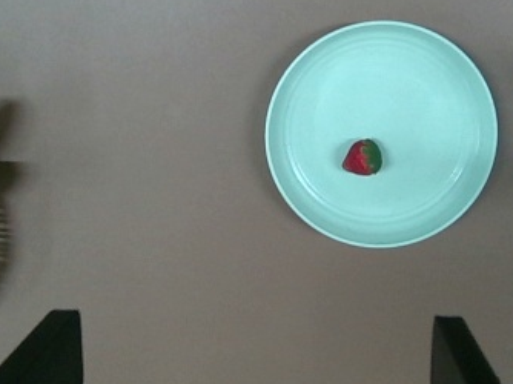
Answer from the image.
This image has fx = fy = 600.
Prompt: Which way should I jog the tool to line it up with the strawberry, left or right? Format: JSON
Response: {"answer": "right"}

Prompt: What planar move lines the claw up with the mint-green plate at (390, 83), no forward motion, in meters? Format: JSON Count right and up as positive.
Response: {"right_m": 0.09, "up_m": 0.07}

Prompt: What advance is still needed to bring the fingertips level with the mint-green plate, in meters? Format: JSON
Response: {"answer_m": 0.36}

